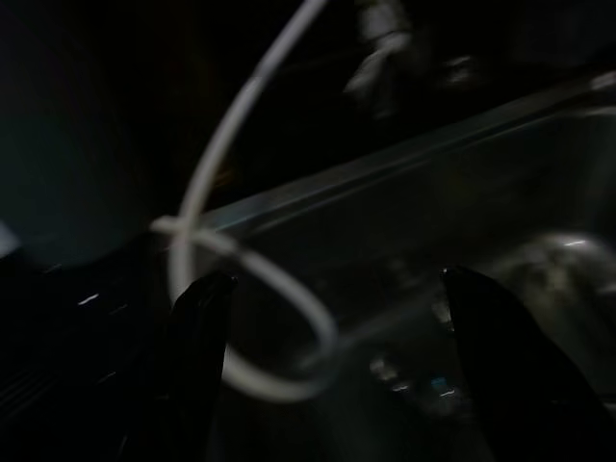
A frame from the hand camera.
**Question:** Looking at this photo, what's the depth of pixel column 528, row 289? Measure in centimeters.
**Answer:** ~47.8 centimeters

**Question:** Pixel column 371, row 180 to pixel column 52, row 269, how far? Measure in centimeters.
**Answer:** ~28.4 centimeters

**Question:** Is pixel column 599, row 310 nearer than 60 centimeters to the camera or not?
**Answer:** yes

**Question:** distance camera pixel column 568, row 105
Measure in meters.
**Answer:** ~0.416 meters

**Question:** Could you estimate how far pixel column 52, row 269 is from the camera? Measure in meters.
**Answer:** ~0.301 meters

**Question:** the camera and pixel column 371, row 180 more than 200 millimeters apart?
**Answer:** yes

